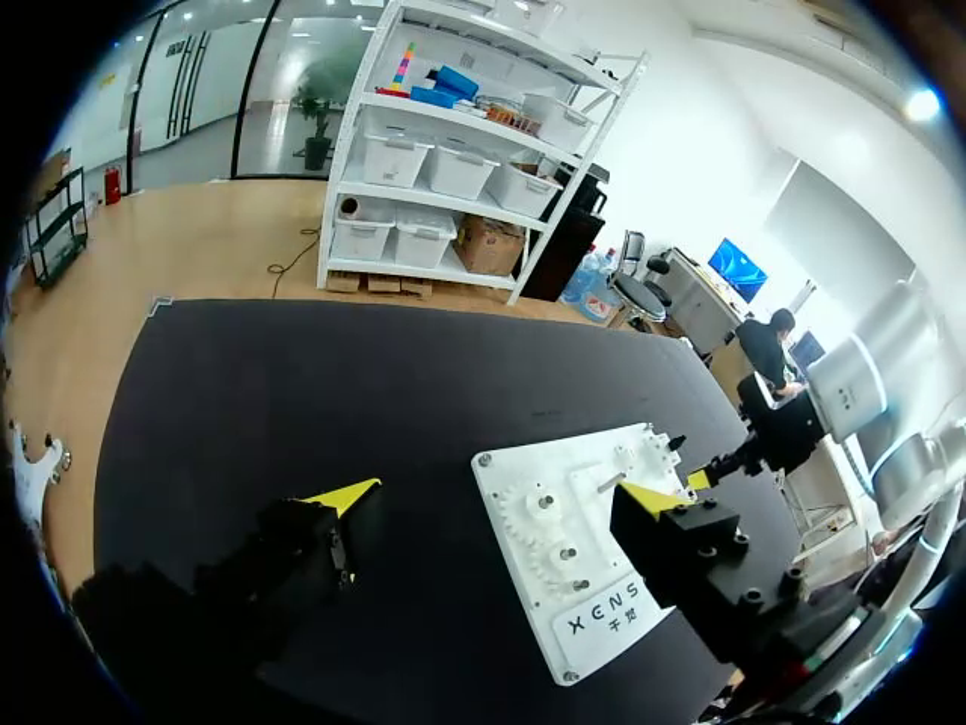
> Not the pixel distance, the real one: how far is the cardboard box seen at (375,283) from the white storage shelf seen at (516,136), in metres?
~0.946 m
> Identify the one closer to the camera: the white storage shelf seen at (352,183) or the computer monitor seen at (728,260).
the white storage shelf
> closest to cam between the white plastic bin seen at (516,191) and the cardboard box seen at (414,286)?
the white plastic bin
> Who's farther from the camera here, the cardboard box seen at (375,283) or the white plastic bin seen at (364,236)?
the cardboard box
